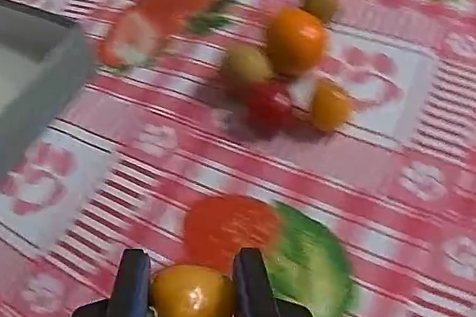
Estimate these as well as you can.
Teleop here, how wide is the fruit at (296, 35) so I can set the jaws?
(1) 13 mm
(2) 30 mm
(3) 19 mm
(2)
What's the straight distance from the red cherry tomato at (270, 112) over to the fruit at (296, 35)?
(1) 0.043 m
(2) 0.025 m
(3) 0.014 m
(1)
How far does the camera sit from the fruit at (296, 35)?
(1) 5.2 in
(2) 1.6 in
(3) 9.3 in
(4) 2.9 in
(3)
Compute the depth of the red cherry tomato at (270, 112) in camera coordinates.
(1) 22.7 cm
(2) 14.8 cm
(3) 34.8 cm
(1)
